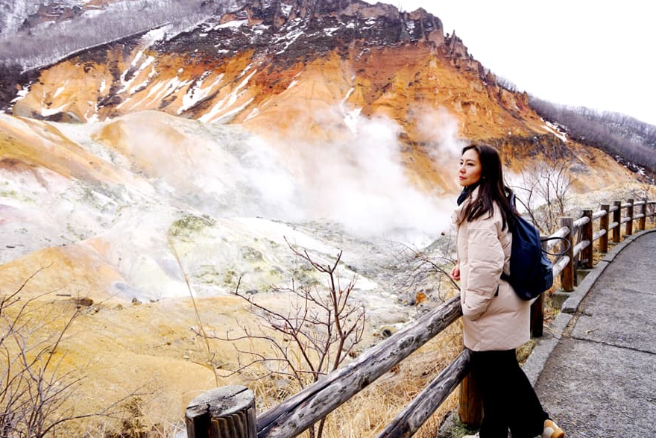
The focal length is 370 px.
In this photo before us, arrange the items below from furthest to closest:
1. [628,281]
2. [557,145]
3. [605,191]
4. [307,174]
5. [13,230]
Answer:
1. [557,145]
2. [307,174]
3. [605,191]
4. [13,230]
5. [628,281]

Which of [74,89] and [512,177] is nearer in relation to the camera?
[512,177]

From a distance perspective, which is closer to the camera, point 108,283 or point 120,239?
point 108,283

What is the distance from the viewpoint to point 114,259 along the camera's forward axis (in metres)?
12.1

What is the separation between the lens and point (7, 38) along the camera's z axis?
65672mm

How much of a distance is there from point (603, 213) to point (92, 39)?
239 ft

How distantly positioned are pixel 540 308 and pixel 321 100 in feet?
118

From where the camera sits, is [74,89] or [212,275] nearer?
[212,275]

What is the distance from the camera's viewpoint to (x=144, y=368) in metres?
5.66

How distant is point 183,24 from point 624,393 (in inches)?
2760

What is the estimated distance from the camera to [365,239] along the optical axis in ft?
73.8

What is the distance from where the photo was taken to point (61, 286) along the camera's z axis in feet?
31.4

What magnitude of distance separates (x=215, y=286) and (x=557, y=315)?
388 inches

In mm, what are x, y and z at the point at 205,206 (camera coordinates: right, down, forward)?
(-7612, -787, 22956)

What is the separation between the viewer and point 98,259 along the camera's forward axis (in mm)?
11545

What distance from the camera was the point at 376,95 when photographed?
40.2 metres

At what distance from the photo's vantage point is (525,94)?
157 feet

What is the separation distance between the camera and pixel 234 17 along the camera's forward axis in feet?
171

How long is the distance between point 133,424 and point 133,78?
169ft

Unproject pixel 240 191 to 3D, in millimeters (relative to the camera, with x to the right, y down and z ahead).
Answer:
(-5955, -1876, 25150)

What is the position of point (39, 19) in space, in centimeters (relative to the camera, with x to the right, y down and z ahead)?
(-5958, -4106, 7632)

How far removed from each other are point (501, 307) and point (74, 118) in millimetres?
47454

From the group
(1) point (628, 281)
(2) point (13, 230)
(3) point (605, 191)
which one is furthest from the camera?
(3) point (605, 191)
